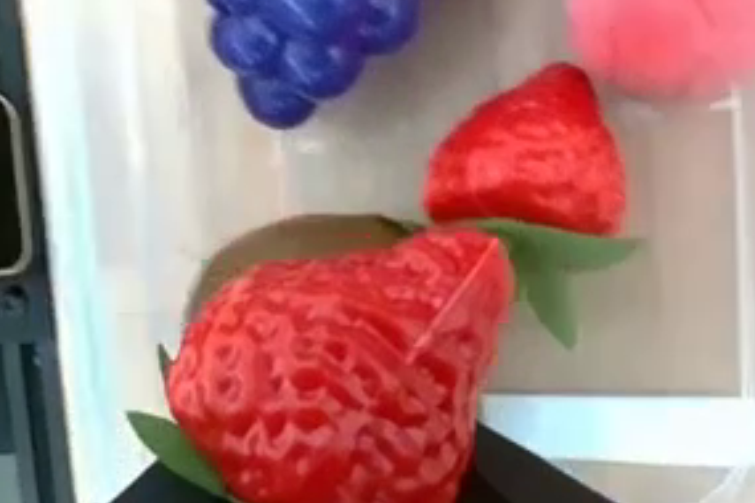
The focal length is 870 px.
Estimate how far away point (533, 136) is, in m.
0.129
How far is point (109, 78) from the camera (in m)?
0.198
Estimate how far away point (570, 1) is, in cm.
12.9
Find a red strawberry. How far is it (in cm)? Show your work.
Pixel: (340, 345)
Edge pixels: (187, 334), (475, 409)
Apparent size = √((475 − 187)² + (409 − 334)²) = 298 px
Physical size ≈ 2.9 cm
Distance = focal length × physical size / apparent size = 870 × 2.9 / 298 = 8.5 cm
